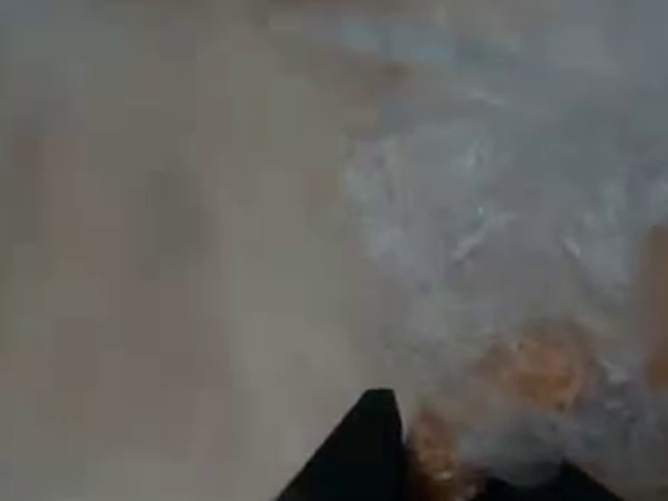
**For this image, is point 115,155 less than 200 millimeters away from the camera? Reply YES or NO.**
NO

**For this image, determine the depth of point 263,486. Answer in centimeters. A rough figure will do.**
24 centimeters

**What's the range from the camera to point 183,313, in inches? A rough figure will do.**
11 inches

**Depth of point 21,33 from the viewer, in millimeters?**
337 millimeters

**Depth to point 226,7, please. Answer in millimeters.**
279 millimeters

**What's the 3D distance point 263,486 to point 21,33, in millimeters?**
230 millimeters

